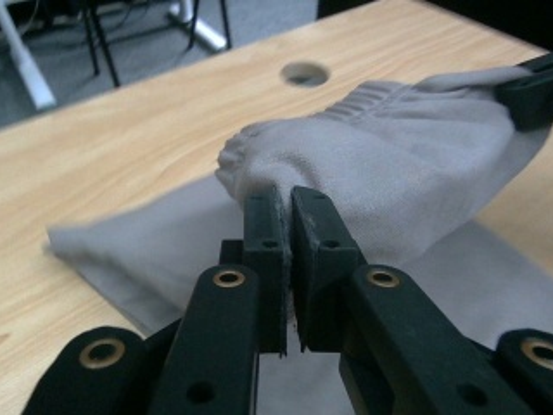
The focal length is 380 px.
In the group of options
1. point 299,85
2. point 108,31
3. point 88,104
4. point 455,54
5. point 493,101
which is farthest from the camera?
point 108,31

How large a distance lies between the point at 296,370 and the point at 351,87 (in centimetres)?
27.8

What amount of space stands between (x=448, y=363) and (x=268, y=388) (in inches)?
6.10

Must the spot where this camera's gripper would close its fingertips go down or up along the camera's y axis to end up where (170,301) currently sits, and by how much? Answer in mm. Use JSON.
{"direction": "down", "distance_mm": 46}

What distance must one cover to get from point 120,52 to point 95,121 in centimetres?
149.8

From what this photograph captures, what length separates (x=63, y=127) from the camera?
0.317 m

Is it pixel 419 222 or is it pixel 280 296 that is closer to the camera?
pixel 280 296

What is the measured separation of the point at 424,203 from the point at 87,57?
179.8 cm

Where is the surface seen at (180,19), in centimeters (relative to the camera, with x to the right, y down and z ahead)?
(-46.4, -90.5, 177.5)

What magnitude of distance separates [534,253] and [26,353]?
12.35 inches

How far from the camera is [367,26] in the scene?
46.4 cm

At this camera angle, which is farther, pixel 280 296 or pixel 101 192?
pixel 101 192

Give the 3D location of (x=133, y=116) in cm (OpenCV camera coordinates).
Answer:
(-12.9, -8.2, 33.1)

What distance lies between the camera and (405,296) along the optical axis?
0.068m

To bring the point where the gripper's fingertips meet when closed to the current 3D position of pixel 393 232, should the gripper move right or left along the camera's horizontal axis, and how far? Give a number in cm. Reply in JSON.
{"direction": "right", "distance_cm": 3.5}

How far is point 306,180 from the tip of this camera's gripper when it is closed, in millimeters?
17

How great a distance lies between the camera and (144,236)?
0.777ft

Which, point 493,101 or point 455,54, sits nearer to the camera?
point 493,101

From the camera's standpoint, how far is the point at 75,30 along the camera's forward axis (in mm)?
1731

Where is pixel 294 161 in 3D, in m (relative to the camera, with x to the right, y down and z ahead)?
(0.005, -0.014, 0.116)

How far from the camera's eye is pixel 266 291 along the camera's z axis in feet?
0.259

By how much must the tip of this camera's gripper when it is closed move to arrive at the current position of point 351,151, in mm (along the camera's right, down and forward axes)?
(23, -26, 8)

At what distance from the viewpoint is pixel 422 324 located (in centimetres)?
6.1

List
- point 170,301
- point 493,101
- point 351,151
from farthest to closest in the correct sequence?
point 170,301, point 493,101, point 351,151

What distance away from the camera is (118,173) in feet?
0.928

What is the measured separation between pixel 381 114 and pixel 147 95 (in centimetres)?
26.1

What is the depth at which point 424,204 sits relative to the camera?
0.415 feet
